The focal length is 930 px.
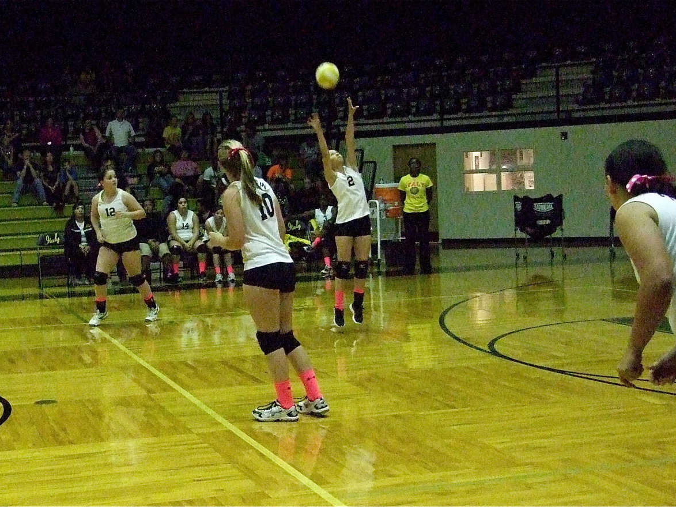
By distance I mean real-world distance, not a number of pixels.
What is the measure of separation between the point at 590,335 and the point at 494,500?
548 centimetres

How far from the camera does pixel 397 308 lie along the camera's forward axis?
1255 cm

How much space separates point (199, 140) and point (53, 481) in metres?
17.8

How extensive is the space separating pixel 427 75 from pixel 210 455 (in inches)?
822

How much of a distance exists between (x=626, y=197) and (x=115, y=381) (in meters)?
5.93

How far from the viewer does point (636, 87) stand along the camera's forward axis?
74.9 feet

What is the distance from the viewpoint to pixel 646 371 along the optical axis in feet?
26.0

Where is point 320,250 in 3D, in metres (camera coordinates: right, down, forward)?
(-0.33, -0.05, 17.97)

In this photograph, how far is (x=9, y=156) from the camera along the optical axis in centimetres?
2131

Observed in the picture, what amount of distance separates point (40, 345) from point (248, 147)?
39.5 feet

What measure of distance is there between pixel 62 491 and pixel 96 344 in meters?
5.50

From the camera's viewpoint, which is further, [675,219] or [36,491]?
[36,491]

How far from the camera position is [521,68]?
25.2 m

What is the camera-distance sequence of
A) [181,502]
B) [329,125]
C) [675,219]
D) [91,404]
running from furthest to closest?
[329,125]
[91,404]
[181,502]
[675,219]

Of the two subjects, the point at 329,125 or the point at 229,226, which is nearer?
the point at 229,226

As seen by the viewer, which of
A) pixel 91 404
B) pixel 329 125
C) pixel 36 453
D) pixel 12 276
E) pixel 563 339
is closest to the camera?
pixel 36 453

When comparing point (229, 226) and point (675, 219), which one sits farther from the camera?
point (229, 226)

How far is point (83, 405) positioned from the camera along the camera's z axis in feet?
24.2

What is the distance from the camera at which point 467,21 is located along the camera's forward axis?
1041 inches

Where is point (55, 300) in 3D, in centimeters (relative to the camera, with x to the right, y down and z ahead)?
(-457, 76, 1507)

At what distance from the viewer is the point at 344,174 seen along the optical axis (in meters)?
10.7

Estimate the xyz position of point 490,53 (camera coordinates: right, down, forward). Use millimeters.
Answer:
(4270, -5583, 26103)

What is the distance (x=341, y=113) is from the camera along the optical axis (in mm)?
24938
